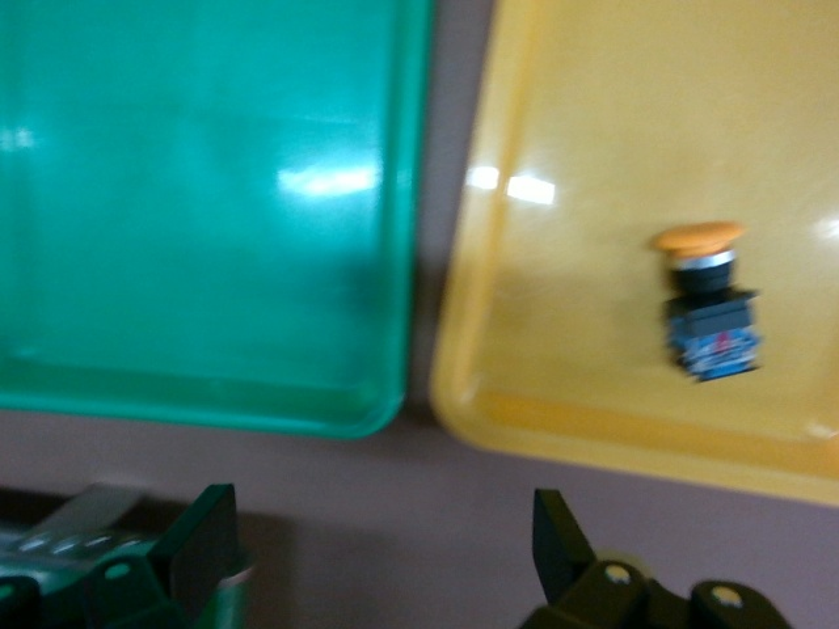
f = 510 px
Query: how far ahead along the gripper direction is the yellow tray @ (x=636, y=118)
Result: Roughly 11.9 centimeters
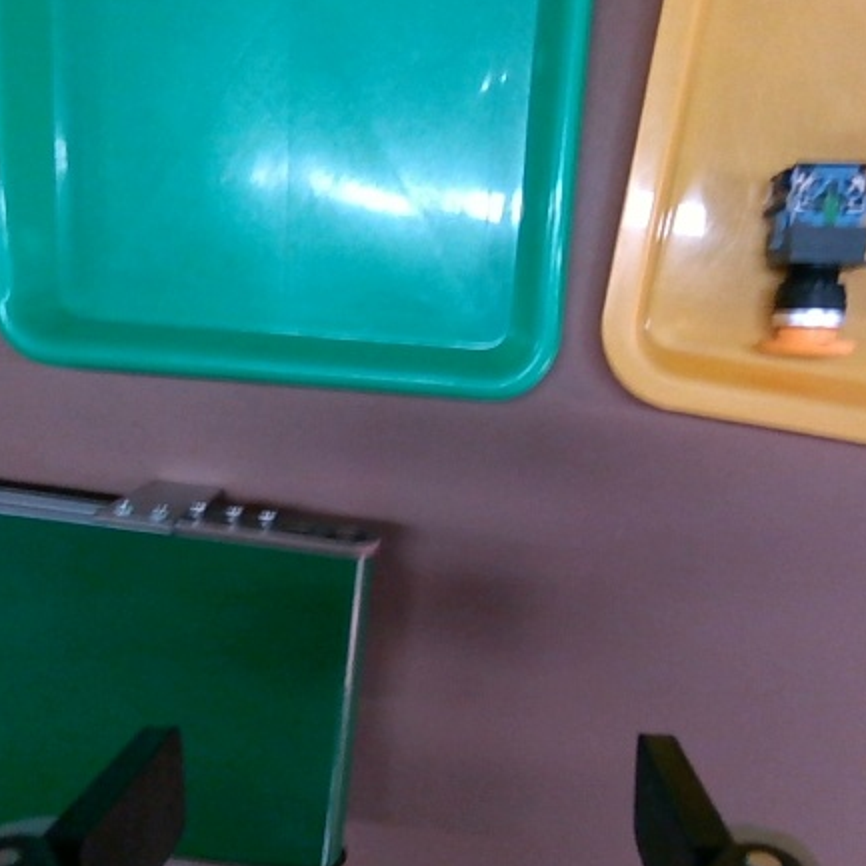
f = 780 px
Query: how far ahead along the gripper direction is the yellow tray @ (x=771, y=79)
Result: Roughly 19.2 centimeters
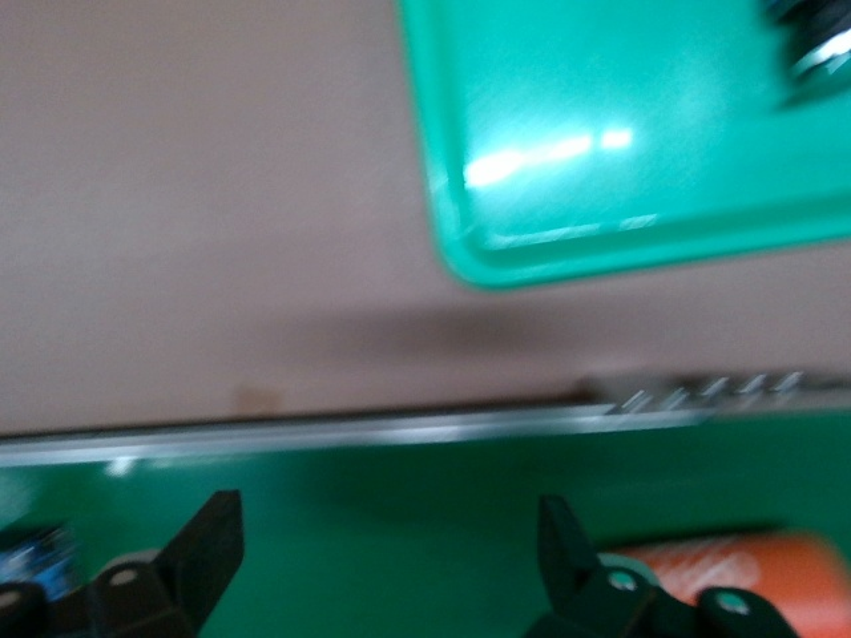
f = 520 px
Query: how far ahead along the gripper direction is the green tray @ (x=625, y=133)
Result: Roughly 10.7 centimeters
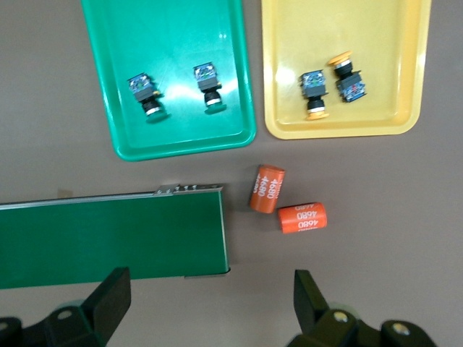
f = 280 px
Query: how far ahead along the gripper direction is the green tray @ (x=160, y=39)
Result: Roughly 34.6 centimeters
